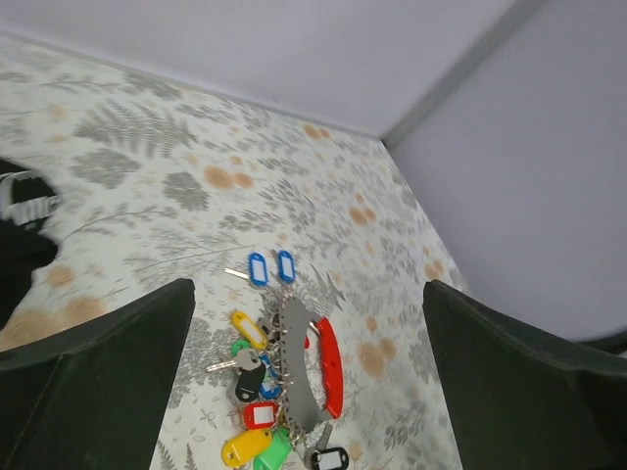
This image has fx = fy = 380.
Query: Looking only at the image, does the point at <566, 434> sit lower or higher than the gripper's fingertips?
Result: Lower
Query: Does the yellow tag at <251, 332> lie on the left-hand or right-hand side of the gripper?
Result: Left
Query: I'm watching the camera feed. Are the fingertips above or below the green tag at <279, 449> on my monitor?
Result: Above
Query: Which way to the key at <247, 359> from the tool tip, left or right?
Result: Left
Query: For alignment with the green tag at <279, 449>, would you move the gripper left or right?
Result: Left
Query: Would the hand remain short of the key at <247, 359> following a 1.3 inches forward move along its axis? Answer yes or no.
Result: Yes
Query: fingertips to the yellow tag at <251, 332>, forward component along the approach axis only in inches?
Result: About 4.0 inches
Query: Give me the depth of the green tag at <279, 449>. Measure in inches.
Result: About 13.8 inches
